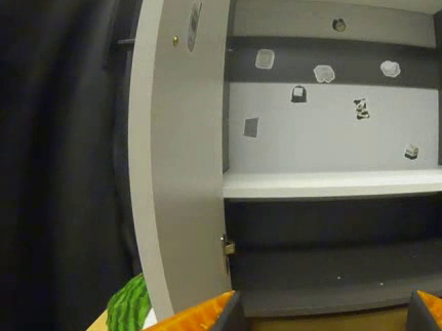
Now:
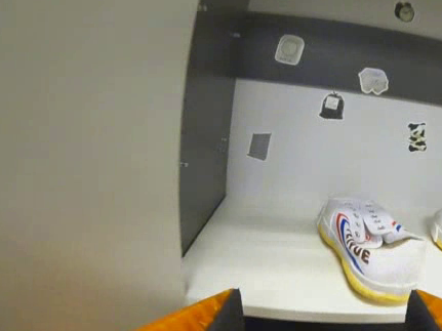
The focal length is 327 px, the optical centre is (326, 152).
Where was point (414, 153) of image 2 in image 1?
[362, 120]
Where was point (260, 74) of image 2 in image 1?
[246, 77]
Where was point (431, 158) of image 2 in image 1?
[375, 123]
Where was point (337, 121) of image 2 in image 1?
[303, 104]
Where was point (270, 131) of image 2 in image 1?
[257, 116]
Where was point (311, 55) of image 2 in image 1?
[279, 61]
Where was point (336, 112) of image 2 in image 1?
[302, 97]
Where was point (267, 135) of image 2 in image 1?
[255, 119]
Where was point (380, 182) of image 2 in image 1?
[342, 144]
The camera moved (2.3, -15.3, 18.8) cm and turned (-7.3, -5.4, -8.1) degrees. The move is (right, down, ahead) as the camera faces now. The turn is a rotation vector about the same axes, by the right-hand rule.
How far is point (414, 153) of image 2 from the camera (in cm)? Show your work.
Same point in image 1: (362, 120)
Lens distortion: too large to triangulate
Estimated depth ≈ 49.4 cm
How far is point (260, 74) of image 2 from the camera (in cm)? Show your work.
Same point in image 1: (246, 77)
Lens distortion: too large to triangulate
Estimated depth ≈ 45.1 cm
